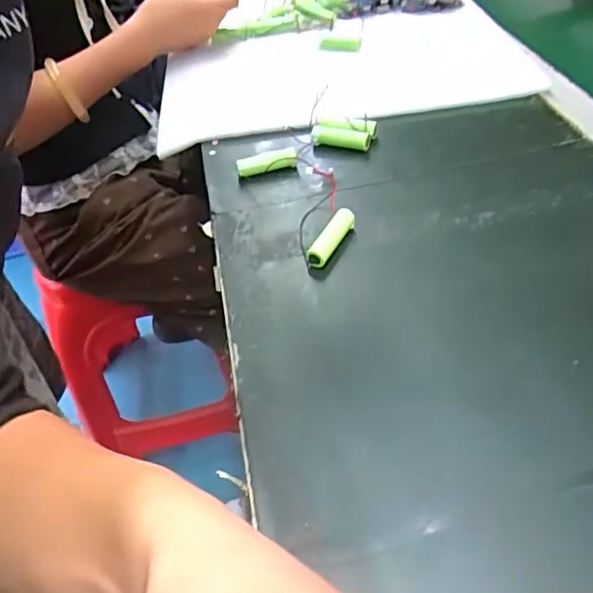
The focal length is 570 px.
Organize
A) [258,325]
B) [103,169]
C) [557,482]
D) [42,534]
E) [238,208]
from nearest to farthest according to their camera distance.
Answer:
[42,534] → [557,482] → [258,325] → [238,208] → [103,169]

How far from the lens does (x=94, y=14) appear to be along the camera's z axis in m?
0.676

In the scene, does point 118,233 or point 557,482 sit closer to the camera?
point 557,482

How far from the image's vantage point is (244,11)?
0.818 m

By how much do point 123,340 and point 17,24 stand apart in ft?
3.546

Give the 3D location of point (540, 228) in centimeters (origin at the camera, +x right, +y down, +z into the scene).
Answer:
(16.9, -4.7, 39.5)

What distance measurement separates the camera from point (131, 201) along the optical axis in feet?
2.484

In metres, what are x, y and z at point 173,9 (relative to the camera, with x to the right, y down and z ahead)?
(-0.128, -0.300, 0.594)

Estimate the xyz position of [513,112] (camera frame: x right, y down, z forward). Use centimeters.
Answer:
(19.5, -16.6, 51.3)

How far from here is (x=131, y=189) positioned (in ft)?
2.524

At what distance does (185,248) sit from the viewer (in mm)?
757

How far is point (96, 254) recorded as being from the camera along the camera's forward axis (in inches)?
30.06

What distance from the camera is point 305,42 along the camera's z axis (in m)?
0.691

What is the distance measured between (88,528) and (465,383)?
0.212 meters

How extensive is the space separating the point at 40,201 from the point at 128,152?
130mm

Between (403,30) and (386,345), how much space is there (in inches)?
21.64

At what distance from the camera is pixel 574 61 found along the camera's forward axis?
907 millimetres

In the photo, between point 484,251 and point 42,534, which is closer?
point 42,534

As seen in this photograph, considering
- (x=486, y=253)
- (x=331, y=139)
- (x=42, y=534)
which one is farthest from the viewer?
(x=331, y=139)

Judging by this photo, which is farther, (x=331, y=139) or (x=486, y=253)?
(x=331, y=139)

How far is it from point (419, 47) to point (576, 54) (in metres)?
0.318

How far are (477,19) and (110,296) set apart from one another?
610 millimetres

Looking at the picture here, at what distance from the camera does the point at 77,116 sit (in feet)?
2.005
